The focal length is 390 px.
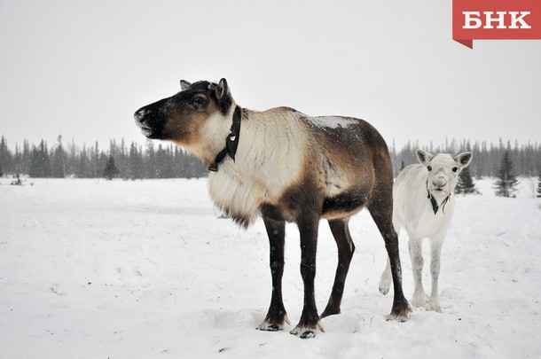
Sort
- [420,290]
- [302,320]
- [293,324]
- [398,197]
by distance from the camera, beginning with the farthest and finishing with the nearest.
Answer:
[398,197], [420,290], [293,324], [302,320]

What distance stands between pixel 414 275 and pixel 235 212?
3996mm

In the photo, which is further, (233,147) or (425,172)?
(425,172)

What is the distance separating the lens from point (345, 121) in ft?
17.2

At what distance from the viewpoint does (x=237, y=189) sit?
418 centimetres

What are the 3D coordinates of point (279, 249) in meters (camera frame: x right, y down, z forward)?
(0.11, 0.82, 4.50)

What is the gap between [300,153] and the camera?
13.8ft

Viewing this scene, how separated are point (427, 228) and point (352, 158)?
109 inches

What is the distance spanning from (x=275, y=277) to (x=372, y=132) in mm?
2474

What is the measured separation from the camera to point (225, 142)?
4152mm

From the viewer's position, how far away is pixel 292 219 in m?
4.16

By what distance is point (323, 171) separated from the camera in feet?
14.2

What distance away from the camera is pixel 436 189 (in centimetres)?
622

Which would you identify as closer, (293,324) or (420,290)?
(293,324)

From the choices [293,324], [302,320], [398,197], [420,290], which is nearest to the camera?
[302,320]

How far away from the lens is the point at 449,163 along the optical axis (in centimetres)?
642

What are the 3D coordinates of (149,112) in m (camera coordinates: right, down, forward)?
(-1.24, -0.69, 3.95)

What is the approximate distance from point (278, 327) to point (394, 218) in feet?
15.8

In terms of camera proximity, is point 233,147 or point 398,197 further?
point 398,197

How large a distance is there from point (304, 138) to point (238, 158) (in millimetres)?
799

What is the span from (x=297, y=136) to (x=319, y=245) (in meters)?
9.25

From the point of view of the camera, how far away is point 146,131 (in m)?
3.96

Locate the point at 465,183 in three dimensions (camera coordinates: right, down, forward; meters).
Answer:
(19.34, 0.35, 38.34)
